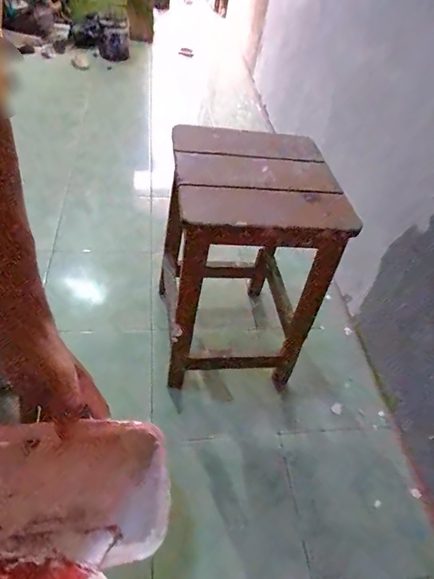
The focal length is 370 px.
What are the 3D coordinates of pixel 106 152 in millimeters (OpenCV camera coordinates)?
(-535, -661, 1805)

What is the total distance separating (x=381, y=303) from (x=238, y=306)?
0.389 meters

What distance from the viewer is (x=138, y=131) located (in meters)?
1.850

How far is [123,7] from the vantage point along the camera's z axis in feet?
6.414

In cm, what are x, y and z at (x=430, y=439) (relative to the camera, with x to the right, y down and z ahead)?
(48.7, 34.2, 84.9)

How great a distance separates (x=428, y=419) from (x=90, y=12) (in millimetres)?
2375

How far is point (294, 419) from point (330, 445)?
0.326 feet

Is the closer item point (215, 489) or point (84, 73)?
point (215, 489)

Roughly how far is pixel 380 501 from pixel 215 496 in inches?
14.09

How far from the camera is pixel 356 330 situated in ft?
3.524

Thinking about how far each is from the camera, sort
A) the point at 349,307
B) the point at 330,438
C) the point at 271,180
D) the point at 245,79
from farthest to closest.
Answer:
the point at 245,79, the point at 349,307, the point at 330,438, the point at 271,180

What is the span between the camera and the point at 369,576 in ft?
2.386

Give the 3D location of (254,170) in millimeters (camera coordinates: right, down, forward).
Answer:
(67, -216, 676)

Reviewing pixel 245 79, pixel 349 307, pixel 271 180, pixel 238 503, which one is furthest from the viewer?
pixel 245 79

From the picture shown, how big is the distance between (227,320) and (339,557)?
0.628 metres

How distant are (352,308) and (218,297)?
39.7 cm

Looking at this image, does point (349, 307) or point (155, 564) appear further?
point (349, 307)

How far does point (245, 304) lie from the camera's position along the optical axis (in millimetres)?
1082

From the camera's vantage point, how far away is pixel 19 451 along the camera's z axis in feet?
1.224

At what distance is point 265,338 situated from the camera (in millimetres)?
1063

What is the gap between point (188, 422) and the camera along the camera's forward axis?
0.907 metres

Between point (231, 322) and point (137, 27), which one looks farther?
point (137, 27)

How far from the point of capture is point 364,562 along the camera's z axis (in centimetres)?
74.6
